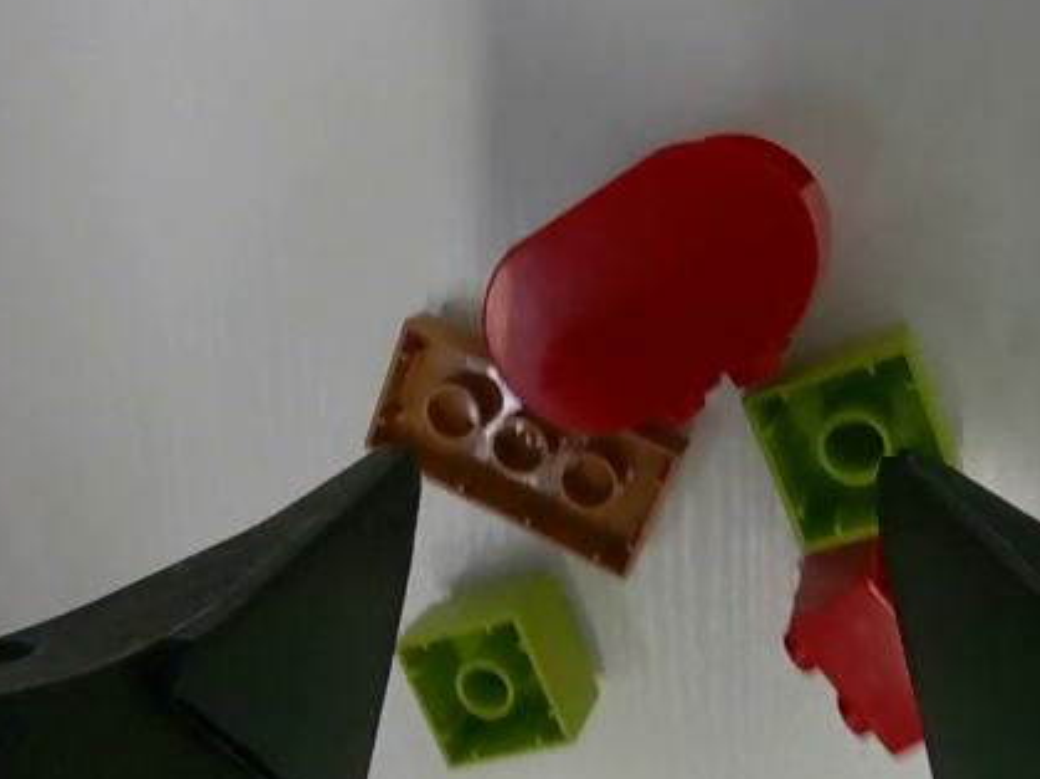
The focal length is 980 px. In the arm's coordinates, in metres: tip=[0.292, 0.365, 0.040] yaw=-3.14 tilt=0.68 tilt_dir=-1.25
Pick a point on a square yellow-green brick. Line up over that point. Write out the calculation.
Square yellow-green brick: pixel (852, 410)
Going straight down, the gripper lands at: (682, 419)
Error right in the picture ≈ 0.029 m
Error up in the picture ≈ 0.002 m
Picture right, in the arm's axes = (cos(yaw), sin(yaw)) = (cos(-3.14), sin(-3.14)) = (-1.000, -0.002)
Picture up, in the arm's axes = (-sin(yaw), cos(yaw)) = (0.002, -1.000)
Move = error right × picture right + error up × picture up = 0.029 × (-1.000, -0.002) + 0.002 × (0.002, -1.000) = (-0.029, -0.002) m
New position = tip + move = (0.292, 0.365) + (-0.029, -0.002) = (0.263, 0.363) m
Distance to move = √((-0.029)² + (-0.002)²) = 0.029 m
Lined up to begin with (within 0.02 m)? 0.029 ≥ 0.02, so no
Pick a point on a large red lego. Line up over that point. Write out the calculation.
Large red lego: pixel (663, 286)
Going straight down, the gripper lands at: (682, 419)
Error right in the picture ≈ -0.002 m
Error up in the picture ≈ 0.025 m
Picture right, in the arm's axes = (cos(yaw), sin(yaw)) = (cos(-3.14), sin(-3.14)) = (-1.000, -0.002)
Picture up, in the arm's axes = (-sin(yaw), cos(yaw)) = (0.002, -1.000)
Move = error right × picture right + error up × picture up = -0.002 × (-1.000, -0.002) + 0.025 × (0.002, -1.000) = (0.002, -0.025) m
New position = tip + move = (0.292, 0.365) + (0.002, -0.025) = (0.294, 0.340) m
Distance to move = √(0.002² + (-0.025)²) = 0.025 m
Lined up to begin with (within 0.02 m)? 0.025 ≥ 0.02, so no
